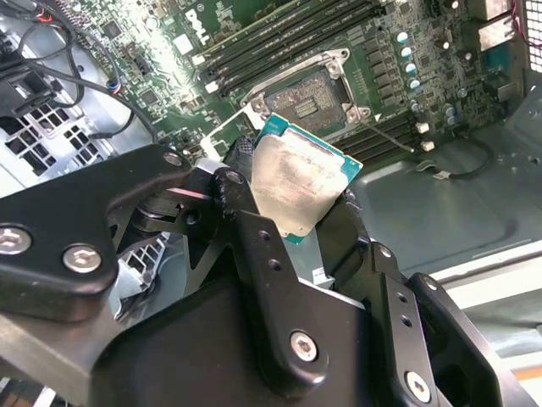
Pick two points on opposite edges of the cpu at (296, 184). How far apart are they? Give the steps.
True span ≈ 4.1 cm
Endpoints: (252, 157), (331, 205)
Span in pixels = sqrt((331 - 252)^2 + (205 - 157)^2) = 92 px
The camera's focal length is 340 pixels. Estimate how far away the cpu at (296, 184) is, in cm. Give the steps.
Depth = focal length * true span / span in pixels = 340 * 4.1 / 92 = 15.2 cm
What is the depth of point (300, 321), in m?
0.067
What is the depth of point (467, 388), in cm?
8.5
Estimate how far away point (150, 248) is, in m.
0.358
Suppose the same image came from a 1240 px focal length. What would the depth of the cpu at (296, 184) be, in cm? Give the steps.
Depth = focal length * true span / span in pixels = 1240 * 4.1 / 92 = 55.3 cm
